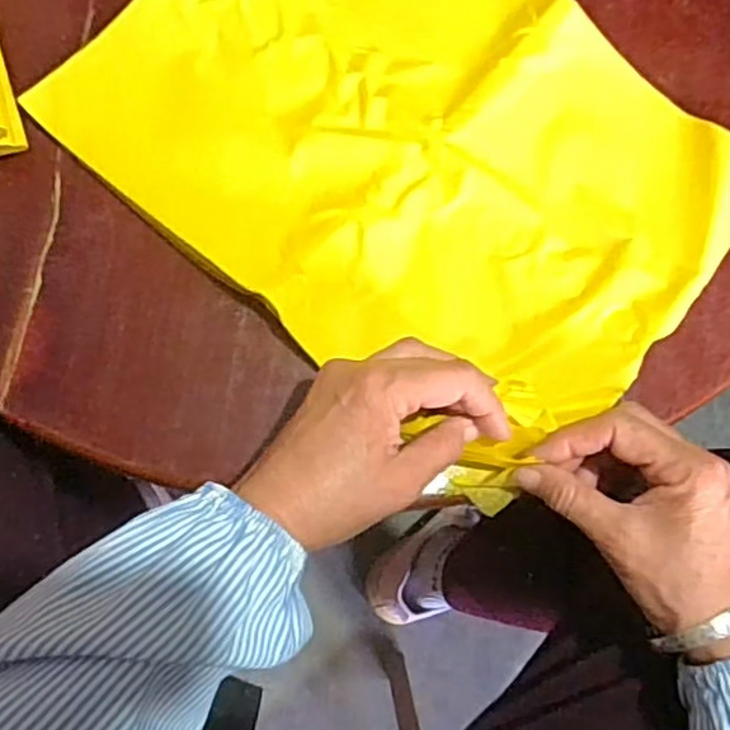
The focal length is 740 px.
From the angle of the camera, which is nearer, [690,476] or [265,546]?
[265,546]

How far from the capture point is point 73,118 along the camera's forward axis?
414 mm

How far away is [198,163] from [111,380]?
0.421 feet

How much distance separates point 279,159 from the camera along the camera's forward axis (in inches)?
16.60

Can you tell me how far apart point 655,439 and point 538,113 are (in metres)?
0.205

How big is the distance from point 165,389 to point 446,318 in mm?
159

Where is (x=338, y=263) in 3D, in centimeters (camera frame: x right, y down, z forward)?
(-1.5, -5.4, 40.9)

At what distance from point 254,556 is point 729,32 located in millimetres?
432

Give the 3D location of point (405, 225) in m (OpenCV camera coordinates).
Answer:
(0.023, -0.077, 0.421)

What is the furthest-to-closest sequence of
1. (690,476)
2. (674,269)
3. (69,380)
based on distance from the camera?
(674,269) → (69,380) → (690,476)

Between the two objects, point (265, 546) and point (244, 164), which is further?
point (244, 164)

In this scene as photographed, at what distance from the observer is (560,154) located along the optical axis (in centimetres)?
44.4

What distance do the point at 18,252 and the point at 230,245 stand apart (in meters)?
0.113

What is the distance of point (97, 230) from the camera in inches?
16.00

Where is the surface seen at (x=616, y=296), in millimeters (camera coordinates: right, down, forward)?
(142, -38, 421)

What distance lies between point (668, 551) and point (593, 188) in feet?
0.705

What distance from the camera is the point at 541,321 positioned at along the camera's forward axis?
0.418 meters

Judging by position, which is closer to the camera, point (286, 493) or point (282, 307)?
point (286, 493)

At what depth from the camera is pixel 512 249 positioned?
42.6cm

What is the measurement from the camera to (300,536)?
12.63 inches

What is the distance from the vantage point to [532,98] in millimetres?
445

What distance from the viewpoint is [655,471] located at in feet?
1.168

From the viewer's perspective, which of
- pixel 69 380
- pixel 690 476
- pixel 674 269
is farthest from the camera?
pixel 674 269
